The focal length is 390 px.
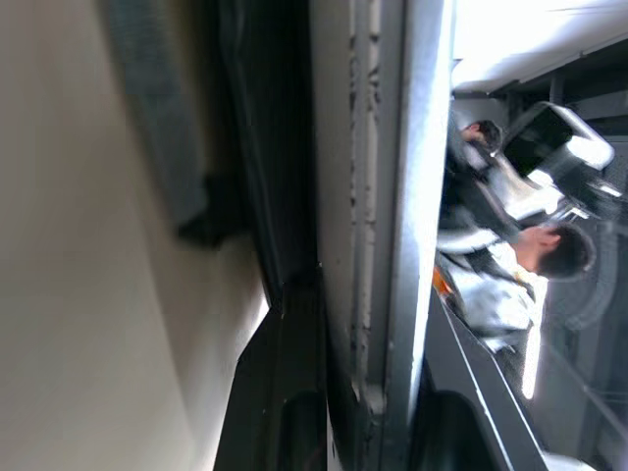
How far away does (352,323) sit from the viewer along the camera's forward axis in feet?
0.188

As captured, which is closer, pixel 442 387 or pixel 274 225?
pixel 442 387

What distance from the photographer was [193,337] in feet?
0.281

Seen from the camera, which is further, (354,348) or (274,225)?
(274,225)

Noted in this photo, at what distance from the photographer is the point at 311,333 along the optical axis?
0.067m

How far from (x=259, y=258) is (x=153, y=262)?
0.073 feet

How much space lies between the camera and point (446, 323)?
71 millimetres

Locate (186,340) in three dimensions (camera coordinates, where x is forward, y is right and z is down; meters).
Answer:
(0.084, -0.028, 0.023)

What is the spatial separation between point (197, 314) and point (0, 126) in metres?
0.051

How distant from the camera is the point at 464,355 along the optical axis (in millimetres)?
65

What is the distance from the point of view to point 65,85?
0.061 m

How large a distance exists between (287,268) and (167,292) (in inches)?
1.00

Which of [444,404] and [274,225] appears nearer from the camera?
[444,404]

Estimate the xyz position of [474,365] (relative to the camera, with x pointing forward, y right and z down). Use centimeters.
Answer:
(6.5, 2.7, 2.3)

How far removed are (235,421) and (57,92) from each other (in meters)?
0.058

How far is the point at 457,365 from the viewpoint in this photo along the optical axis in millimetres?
62

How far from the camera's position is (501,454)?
55 millimetres

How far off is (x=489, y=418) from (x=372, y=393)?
17mm

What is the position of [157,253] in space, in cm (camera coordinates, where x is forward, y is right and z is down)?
(7.6, -3.1, 0.4)

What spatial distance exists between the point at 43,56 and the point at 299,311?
0.189ft

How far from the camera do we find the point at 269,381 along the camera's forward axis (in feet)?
0.202
